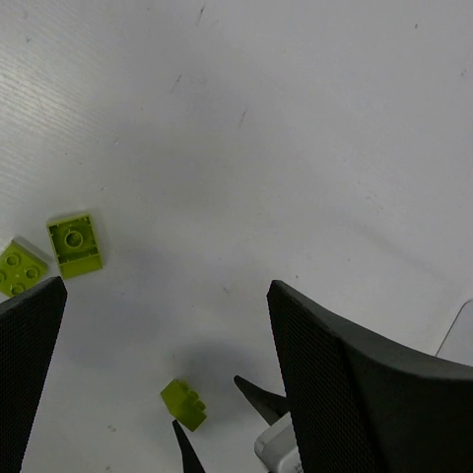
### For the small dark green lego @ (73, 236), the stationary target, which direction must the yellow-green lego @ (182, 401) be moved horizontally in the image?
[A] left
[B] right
A

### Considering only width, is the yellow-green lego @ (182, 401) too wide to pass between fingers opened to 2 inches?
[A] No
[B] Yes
A

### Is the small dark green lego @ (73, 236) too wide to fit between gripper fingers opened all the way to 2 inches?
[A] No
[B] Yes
A

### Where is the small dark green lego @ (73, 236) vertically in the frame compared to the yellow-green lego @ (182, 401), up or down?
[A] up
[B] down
A

